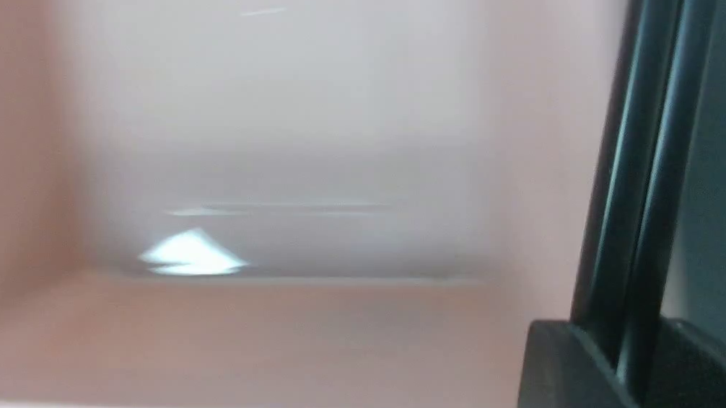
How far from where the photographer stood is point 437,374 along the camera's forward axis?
0.708ft

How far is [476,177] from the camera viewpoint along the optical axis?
280mm

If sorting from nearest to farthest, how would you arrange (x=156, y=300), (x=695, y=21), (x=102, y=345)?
(x=695, y=21)
(x=102, y=345)
(x=156, y=300)

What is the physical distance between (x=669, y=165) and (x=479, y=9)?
177mm

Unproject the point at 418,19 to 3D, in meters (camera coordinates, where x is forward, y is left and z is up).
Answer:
(0.281, -0.024, 0.079)

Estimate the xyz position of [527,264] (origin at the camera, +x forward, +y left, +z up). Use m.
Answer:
(0.279, -0.070, -0.026)

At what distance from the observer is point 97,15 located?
0.932ft

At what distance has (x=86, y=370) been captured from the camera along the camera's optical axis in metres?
0.216

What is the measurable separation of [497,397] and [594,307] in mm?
96

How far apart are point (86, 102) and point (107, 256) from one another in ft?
0.224

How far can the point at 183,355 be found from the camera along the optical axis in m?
0.225

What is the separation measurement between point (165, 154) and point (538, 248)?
0.166m

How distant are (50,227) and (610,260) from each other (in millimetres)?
221

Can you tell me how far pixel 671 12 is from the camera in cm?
10.8

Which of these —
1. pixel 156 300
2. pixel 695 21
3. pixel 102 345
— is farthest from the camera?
pixel 156 300

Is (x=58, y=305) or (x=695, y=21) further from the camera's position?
(x=58, y=305)

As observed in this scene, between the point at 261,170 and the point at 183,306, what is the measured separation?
0.217 feet

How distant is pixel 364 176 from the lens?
28.2 centimetres

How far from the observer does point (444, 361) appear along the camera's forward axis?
22.3 centimetres

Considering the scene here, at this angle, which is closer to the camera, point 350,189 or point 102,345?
point 102,345

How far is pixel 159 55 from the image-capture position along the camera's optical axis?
11.16 inches

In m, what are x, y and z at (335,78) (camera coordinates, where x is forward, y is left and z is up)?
(0.282, 0.012, 0.054)

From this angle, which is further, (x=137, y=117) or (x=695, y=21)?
(x=137, y=117)
